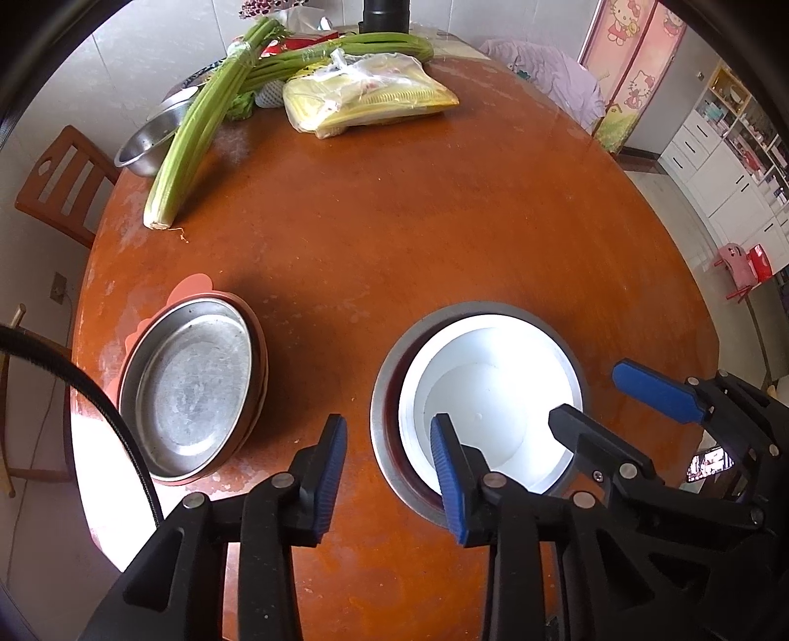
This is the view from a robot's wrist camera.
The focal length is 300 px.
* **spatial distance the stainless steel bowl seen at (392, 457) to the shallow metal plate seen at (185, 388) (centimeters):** 16.2
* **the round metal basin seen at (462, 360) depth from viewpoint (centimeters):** 19.3
